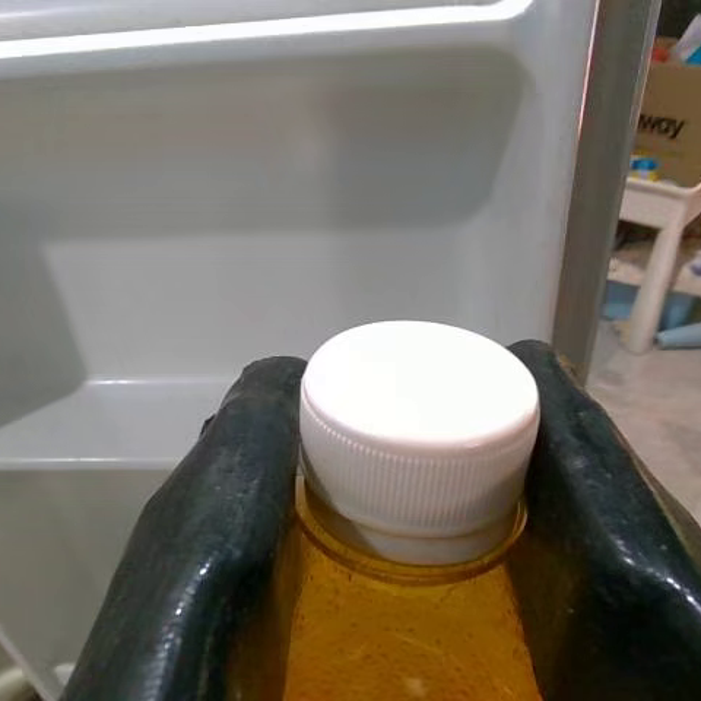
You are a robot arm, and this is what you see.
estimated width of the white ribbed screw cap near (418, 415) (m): 0.027
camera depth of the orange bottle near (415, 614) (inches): 2.7
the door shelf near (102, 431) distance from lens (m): 0.334
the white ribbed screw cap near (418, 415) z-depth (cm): 6.4
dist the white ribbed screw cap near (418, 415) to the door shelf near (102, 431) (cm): 30.9
